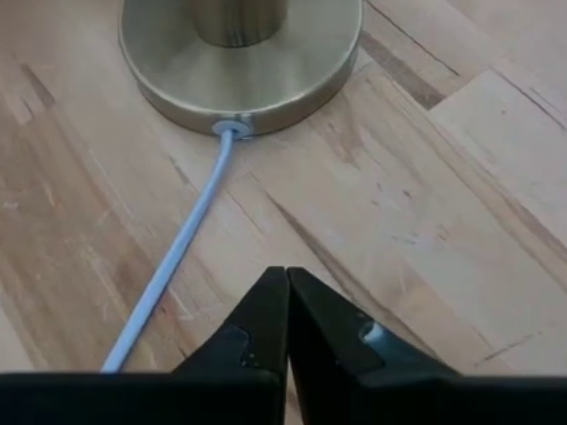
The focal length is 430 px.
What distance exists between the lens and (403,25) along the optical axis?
0.586ft

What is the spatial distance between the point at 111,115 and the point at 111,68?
0.077 ft

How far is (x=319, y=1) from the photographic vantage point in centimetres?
16.9

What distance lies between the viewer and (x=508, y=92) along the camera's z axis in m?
0.168

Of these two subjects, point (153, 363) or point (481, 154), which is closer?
point (153, 363)

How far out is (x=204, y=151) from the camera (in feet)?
0.530

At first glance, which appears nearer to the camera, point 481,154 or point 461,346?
point 461,346

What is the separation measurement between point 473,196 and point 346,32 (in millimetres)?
77

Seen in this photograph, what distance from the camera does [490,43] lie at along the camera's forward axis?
0.175m

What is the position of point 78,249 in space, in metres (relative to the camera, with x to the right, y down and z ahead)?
(-0.074, 0.013, 0.150)

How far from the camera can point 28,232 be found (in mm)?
152

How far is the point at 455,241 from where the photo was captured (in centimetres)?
15.0

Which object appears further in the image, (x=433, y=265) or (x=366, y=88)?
(x=366, y=88)

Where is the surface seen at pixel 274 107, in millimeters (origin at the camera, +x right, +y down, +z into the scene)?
(-3, -38, 156)

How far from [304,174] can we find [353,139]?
23mm

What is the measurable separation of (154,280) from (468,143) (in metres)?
0.123

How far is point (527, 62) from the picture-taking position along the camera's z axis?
0.172 metres
